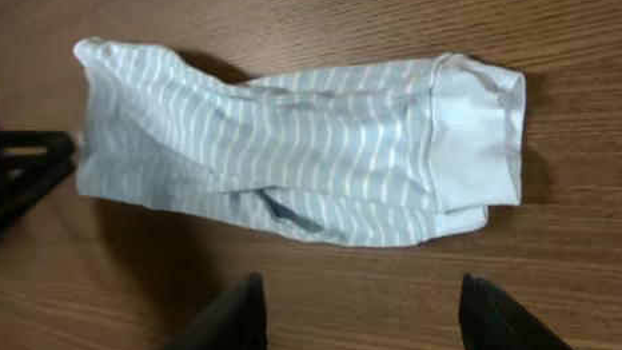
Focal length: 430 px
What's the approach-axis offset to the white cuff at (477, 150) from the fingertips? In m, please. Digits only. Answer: 0.104
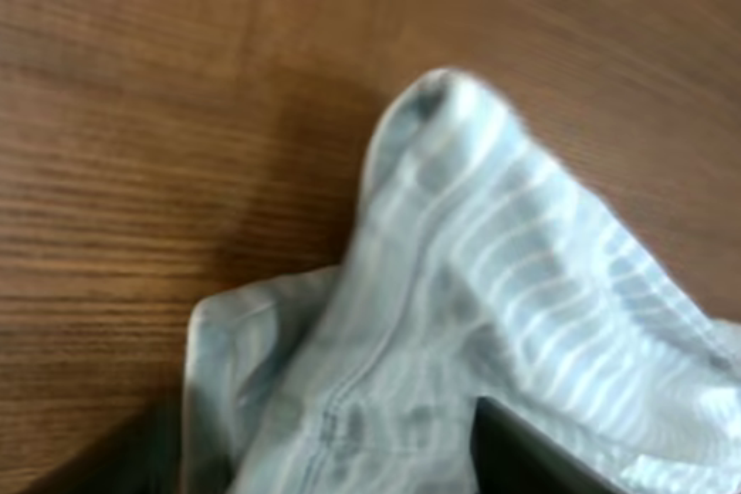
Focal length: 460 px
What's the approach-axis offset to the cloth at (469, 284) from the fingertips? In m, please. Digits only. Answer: 0.051
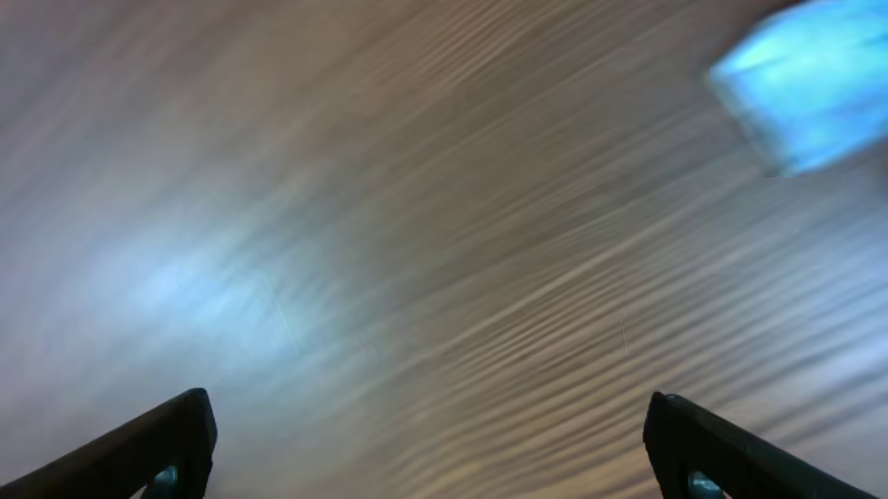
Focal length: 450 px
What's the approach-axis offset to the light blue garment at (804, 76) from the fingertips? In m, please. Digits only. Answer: 0.165
